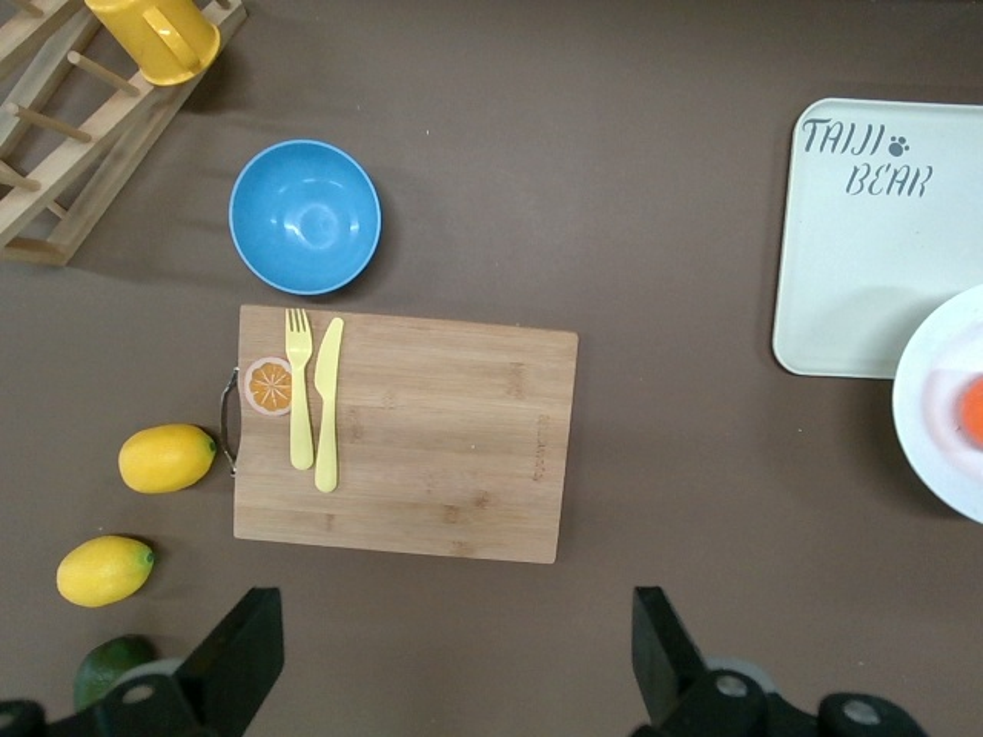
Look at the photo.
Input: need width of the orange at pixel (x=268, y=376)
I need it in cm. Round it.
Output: 4
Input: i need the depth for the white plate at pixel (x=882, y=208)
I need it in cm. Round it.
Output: 58
